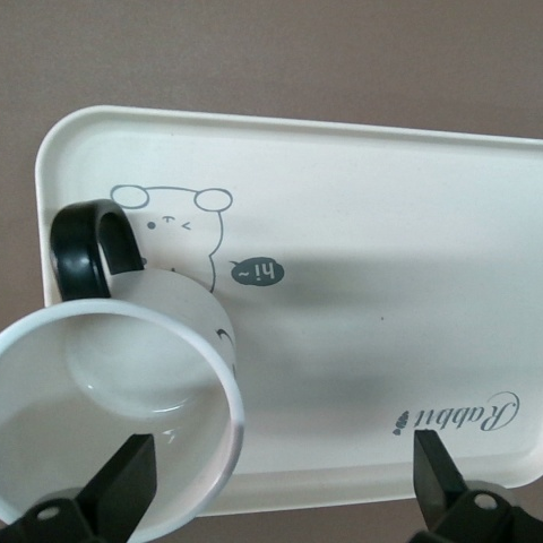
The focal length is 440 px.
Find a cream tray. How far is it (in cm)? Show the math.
Position in the image: (403, 249)
Endpoints: (296, 508), (325, 122)
Apparent size = √((325 - 296)² + (508 - 122)²) = 387 px
Real size ≈ 22.3 cm
Distance = focal length × real size / apparent size = 440 × 22.3 / 387 = 25.4 cm
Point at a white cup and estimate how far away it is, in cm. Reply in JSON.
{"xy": [96, 420], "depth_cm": 20.9}
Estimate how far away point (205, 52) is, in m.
0.214
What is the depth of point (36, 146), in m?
0.209
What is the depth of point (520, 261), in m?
0.267
